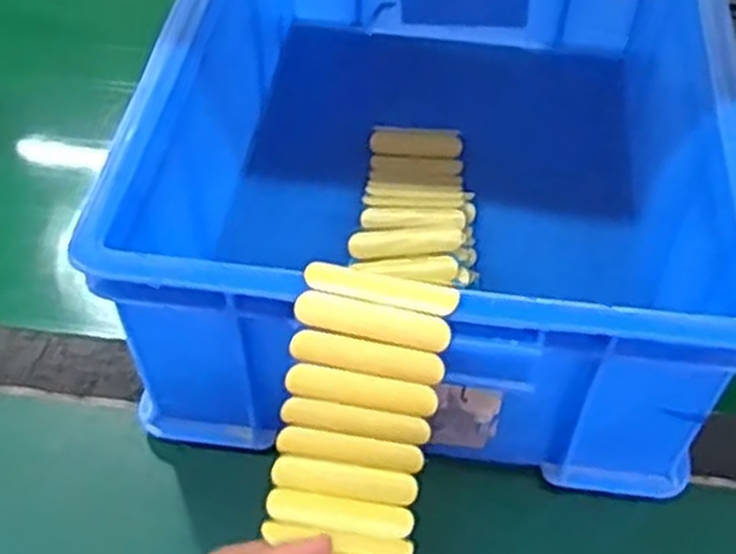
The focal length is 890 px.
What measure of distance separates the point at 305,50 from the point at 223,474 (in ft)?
1.22

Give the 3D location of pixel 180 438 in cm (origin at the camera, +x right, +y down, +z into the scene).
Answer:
(-10.1, 8.7, 48.1)

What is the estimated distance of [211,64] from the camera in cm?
51.2

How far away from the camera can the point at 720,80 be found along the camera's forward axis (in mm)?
459

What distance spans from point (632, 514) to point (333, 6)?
0.46 metres

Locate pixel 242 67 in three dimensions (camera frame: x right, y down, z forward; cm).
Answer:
(-8.0, -13.5, 57.4)

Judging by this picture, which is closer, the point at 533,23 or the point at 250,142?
the point at 250,142

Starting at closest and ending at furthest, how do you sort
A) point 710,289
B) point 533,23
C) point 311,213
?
1. point 710,289
2. point 311,213
3. point 533,23

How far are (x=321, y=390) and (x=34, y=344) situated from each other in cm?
23.5

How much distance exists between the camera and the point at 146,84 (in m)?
0.45

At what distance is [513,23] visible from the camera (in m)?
0.71

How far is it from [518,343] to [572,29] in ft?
1.35

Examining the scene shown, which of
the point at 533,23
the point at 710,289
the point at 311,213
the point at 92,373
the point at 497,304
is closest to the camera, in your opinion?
the point at 497,304

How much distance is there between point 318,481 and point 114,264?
0.13m

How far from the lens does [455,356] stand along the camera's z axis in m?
0.36

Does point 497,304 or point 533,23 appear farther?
point 533,23

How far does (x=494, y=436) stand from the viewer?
452mm

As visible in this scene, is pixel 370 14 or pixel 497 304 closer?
pixel 497 304

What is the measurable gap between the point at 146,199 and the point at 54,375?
147 mm

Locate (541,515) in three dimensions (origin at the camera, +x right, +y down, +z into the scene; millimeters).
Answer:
(92, 126, 469)

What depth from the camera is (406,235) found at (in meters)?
0.50

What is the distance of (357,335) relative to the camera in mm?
363

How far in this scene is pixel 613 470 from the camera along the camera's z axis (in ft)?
1.48
